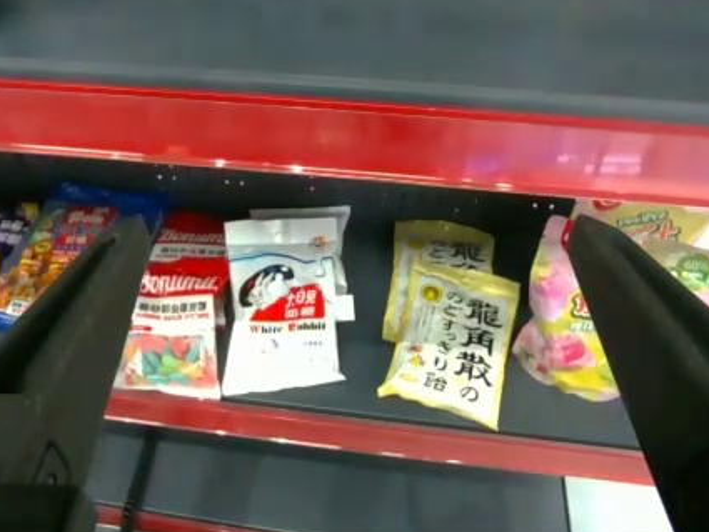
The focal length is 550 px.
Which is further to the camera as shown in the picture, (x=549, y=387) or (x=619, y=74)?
(x=549, y=387)

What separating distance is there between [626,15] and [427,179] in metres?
0.172

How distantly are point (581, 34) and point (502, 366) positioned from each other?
0.403 meters

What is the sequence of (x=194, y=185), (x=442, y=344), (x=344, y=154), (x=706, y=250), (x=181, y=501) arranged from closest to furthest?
(x=344, y=154), (x=706, y=250), (x=442, y=344), (x=194, y=185), (x=181, y=501)

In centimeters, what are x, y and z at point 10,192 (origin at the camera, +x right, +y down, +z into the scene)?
(-52.2, -11.1, 80.6)

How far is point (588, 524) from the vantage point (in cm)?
103.3

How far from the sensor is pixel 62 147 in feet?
0.992

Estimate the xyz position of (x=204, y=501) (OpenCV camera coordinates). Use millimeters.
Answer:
(-256, 404, 940)

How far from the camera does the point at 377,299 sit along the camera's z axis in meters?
0.712

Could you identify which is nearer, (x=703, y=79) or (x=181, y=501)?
(x=703, y=79)

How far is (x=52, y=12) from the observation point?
340 millimetres

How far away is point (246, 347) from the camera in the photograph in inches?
25.30

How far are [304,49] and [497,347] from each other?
450 mm

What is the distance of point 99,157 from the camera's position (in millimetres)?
302

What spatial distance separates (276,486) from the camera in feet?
3.133

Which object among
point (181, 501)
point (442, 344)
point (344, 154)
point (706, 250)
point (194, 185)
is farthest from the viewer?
point (181, 501)

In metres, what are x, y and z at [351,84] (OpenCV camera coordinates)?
(-0.001, -0.096, 0.291)

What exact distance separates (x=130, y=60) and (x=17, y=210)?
59.0 cm

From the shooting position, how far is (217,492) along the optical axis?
37.33 inches

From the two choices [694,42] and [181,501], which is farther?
[181,501]

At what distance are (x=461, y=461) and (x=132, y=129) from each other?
512 millimetres

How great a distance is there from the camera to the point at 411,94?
0.941 ft

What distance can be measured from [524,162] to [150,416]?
0.533 metres
